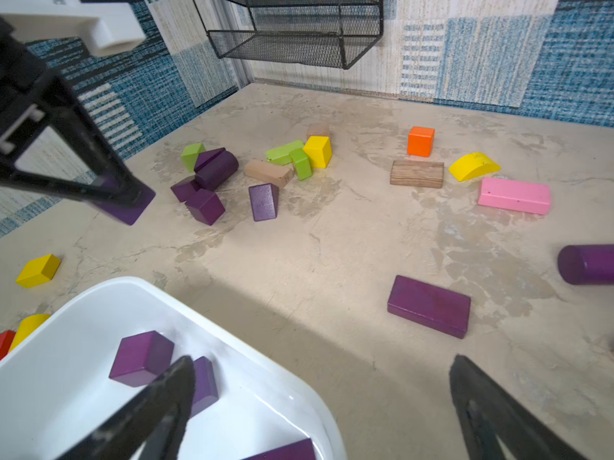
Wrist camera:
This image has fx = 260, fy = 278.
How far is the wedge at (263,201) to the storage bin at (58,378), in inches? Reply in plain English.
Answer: The vector from the wedge at (263,201) to the storage bin at (58,378) has a length of 8.9 in.
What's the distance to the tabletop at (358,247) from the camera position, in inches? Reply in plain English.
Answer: The tabletop at (358,247) lies at roughly 10.6 in from the camera.
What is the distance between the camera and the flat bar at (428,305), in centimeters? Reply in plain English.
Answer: The flat bar at (428,305) is at a depth of 20.1 cm.
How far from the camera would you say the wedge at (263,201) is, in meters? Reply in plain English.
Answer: From the lens, the wedge at (263,201) is about 0.323 m away.
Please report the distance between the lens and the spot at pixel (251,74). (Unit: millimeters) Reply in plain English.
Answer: The estimated depth of the spot at pixel (251,74) from the camera is 712 mm.
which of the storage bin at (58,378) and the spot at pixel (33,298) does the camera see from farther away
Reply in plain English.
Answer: As for the storage bin at (58,378) and the spot at pixel (33,298), the farther away is the spot at pixel (33,298).
